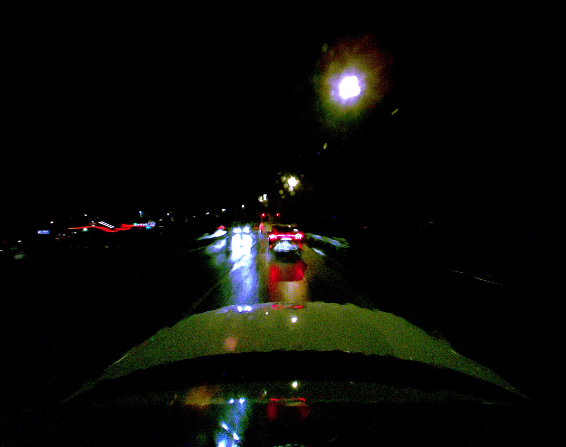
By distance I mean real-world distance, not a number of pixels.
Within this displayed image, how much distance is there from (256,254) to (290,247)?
2.06m

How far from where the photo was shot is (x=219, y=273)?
670 centimetres

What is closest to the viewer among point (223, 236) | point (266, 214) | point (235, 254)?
point (235, 254)

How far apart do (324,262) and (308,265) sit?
2.64 ft

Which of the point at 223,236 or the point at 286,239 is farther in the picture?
the point at 223,236

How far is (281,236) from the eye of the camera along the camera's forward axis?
9702mm

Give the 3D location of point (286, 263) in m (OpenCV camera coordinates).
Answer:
(-0.01, 1.53, 7.91)

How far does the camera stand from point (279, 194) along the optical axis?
1594 inches

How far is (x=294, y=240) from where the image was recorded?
385 inches

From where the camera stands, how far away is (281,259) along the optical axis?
8.87 meters

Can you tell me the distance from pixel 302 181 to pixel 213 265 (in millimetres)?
29253

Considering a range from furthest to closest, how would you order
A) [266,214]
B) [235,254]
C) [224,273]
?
[266,214] → [235,254] → [224,273]

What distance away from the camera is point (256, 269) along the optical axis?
23.3 ft

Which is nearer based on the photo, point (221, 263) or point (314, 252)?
point (221, 263)

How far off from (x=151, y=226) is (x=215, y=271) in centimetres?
2543

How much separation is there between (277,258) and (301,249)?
1.16 meters

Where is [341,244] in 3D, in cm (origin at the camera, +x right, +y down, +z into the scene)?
(243, 99, 948)

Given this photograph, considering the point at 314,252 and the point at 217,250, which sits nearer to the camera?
the point at 314,252

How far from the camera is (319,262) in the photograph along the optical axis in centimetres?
846

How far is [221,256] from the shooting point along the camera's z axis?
33.5 ft

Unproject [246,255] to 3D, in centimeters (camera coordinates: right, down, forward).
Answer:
(-195, 161, 1029)

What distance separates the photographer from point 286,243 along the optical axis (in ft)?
31.8

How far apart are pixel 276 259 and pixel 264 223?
59.5ft
